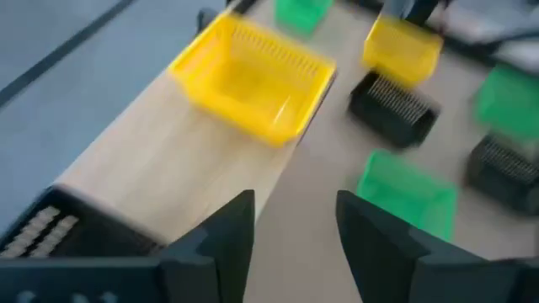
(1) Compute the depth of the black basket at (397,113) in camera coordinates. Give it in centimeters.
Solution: 57.3 centimeters.
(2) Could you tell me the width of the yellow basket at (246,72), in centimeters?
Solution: 16.1 centimeters.
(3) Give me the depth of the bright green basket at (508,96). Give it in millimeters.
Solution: 628 millimeters.
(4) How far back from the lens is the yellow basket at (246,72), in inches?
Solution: 14.6 inches.
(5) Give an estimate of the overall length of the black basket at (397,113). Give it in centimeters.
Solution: 16.1 centimeters.
